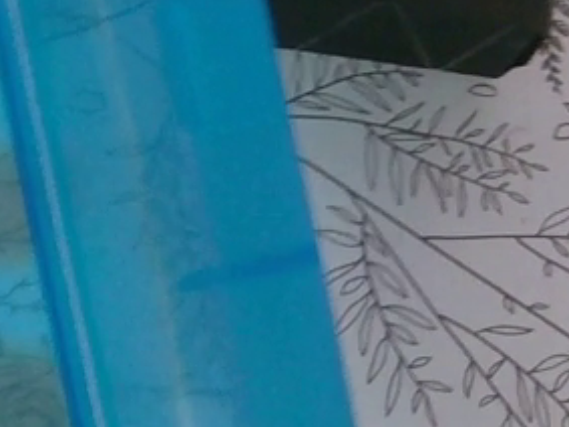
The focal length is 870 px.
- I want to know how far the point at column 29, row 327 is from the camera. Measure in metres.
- 0.151 m.
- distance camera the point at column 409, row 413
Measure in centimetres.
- 14.9 cm.
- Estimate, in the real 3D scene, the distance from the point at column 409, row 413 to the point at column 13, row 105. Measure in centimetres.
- 8.8 cm.
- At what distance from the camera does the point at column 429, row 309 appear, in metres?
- 0.151 m.
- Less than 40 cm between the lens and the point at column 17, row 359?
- Yes.
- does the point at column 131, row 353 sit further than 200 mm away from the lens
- No.
